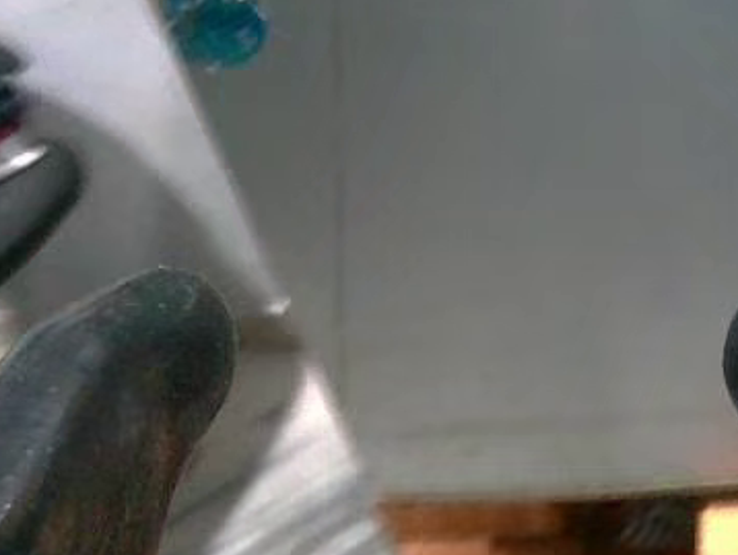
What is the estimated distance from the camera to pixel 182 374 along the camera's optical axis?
0.090 m

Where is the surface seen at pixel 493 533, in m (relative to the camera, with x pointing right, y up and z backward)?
(0.136, -0.278, -0.915)

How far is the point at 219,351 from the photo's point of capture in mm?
99

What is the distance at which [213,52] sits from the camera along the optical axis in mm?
571

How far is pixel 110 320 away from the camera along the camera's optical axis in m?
0.083

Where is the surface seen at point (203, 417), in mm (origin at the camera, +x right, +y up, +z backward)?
(-19, -16, -101)

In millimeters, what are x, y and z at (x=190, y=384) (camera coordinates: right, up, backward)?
(-19, -12, -93)

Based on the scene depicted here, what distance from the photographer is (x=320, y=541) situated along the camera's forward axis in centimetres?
115.3

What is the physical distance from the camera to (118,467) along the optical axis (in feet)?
0.250

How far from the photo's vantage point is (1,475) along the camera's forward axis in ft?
0.208

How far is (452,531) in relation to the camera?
92.4cm

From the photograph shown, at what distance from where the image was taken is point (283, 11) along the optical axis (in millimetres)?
540
